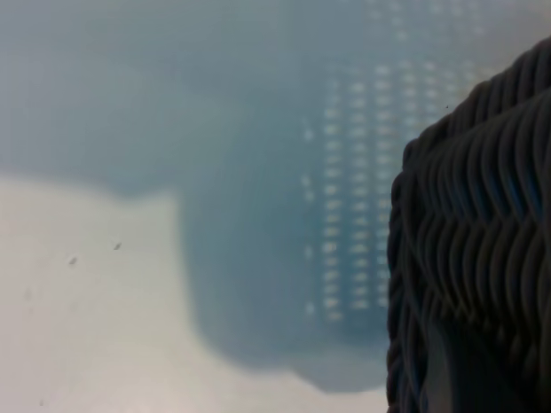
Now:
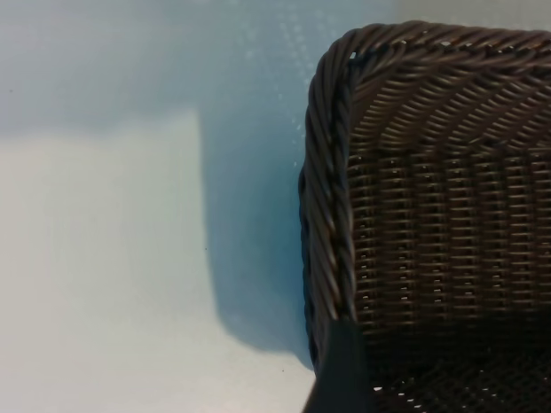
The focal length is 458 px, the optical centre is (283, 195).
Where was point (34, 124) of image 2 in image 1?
out of view
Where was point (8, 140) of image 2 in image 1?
out of view
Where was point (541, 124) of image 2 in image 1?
out of view
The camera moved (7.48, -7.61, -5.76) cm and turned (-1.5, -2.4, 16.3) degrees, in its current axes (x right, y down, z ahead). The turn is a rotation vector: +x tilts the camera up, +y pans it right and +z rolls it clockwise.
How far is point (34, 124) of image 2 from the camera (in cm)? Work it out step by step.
Match in image 1: out of view, so can't triangulate
Estimated depth: about 19.3 cm
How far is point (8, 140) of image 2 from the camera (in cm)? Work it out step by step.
Match in image 1: out of view, so can't triangulate
Estimated depth: about 19.0 cm
